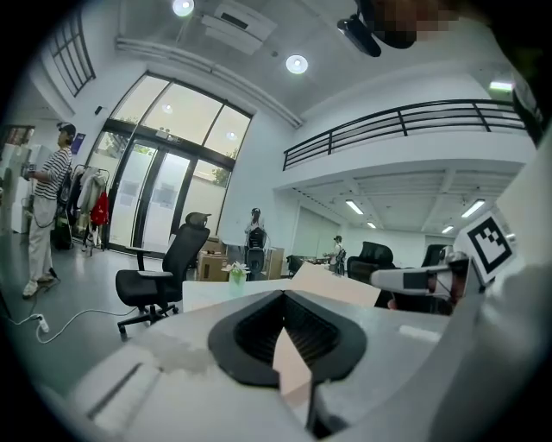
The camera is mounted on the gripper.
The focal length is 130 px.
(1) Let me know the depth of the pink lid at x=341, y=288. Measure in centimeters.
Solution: roughly 37.7 centimeters
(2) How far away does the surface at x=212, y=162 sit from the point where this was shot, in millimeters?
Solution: roughly 2685 millimeters
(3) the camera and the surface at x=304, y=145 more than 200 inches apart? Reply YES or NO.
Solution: NO
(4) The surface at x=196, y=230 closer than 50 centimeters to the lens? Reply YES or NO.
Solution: NO
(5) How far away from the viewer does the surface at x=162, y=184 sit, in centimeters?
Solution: roughly 209.5 centimeters
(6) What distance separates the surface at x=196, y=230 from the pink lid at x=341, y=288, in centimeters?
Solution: roughly 119.4 centimeters
